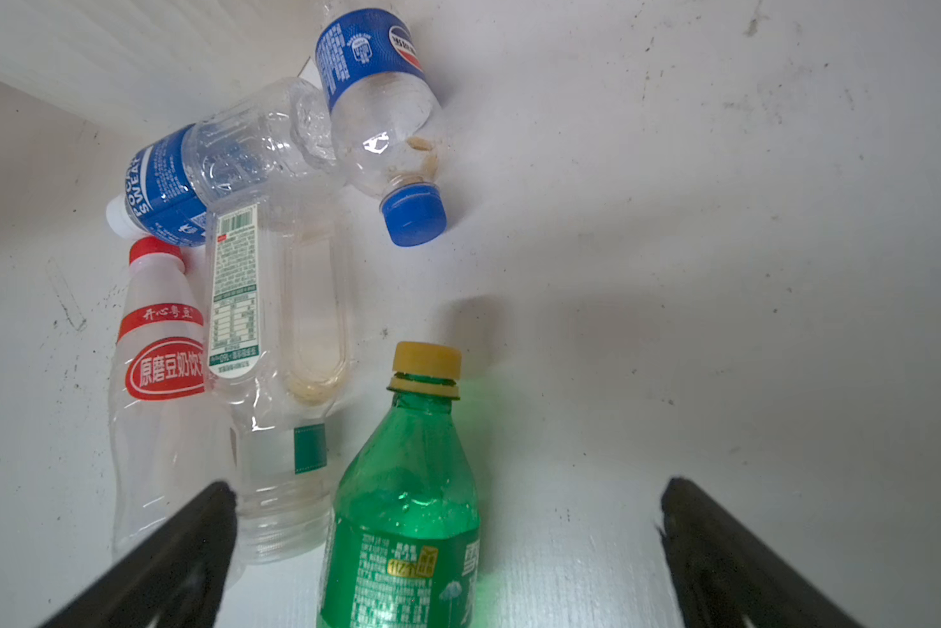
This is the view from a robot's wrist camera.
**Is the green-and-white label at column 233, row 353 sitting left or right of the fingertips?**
Left

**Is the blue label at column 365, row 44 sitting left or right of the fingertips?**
Left

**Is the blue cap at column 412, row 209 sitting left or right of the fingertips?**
Left

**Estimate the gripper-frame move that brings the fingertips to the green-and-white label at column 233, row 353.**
10.2 cm left / 3.9 cm down / 10.2 cm forward

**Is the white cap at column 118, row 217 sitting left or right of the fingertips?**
Left

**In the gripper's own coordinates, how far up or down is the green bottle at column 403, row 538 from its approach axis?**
5.9 cm down

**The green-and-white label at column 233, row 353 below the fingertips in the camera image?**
No

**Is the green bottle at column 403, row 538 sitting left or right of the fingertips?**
Left

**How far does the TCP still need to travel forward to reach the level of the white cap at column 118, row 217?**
20.2 cm

